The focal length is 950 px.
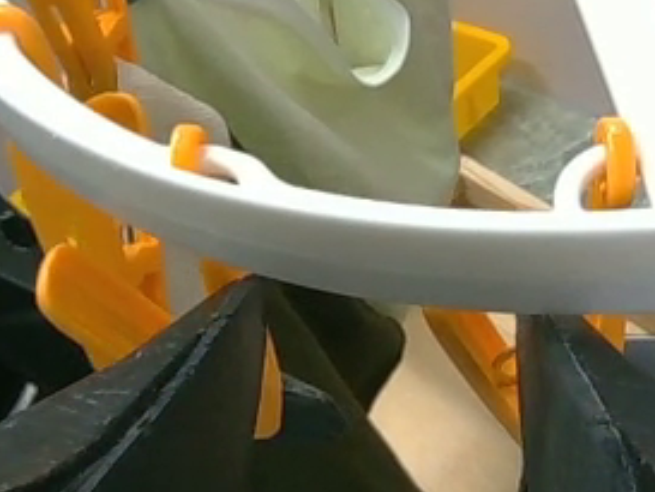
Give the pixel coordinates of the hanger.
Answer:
(425, 248)

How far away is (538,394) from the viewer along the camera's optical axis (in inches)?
4.68

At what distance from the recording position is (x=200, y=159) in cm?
12.6

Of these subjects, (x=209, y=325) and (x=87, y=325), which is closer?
(x=209, y=325)

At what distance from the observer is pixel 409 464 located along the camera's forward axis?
596mm

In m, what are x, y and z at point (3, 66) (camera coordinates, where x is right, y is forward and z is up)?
(-0.049, 0.148, 0.028)

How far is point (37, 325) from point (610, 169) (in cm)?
13.7

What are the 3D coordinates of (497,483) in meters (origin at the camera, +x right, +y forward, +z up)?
(0.103, 0.572, -0.143)

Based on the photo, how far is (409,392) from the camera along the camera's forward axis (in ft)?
2.080

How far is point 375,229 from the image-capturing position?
113 millimetres

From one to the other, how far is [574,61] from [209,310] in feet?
2.378

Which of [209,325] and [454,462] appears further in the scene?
[454,462]

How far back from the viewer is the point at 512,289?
0.377 ft

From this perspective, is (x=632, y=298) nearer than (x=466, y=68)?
Yes

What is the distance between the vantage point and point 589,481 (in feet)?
0.275

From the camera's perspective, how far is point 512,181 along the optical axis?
75.9 cm

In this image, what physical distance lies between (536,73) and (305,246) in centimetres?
75.9

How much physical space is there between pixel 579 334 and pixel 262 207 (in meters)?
0.042
